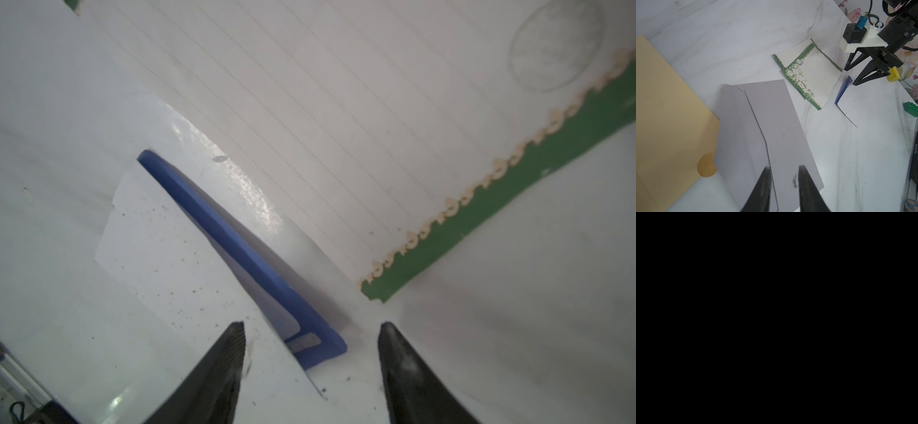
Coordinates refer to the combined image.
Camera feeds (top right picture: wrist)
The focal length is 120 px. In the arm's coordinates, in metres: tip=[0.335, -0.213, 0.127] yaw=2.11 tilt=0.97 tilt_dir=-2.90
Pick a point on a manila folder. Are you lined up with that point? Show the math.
Manila folder: pixel (652, 111)
Going straight down, the gripper lands at: (757, 169)
Gap right in the picture ≈ -0.150 m
Gap up in the picture ≈ 0.068 m
Picture right, in the arm's axes = (cos(yaw), sin(yaw)) = (cos(2.11), sin(2.11)) = (-0.513, 0.858)
Picture up, in the arm's axes = (-sin(yaw), cos(yaw)) = (-0.858, -0.513)
Move = gap right × picture right + gap up × picture up = -0.150 × (-0.513, 0.858) + 0.068 × (-0.858, -0.513) = (0.019, -0.164) m
New position = tip + move = (0.335, -0.213) + (0.019, -0.164) = (0.354, -0.377) m
Distance to move = √(0.019² + (-0.164)²) = 0.165 m
Lined up (within 0.02 m)? 0.165 ≥ 0.02, so no
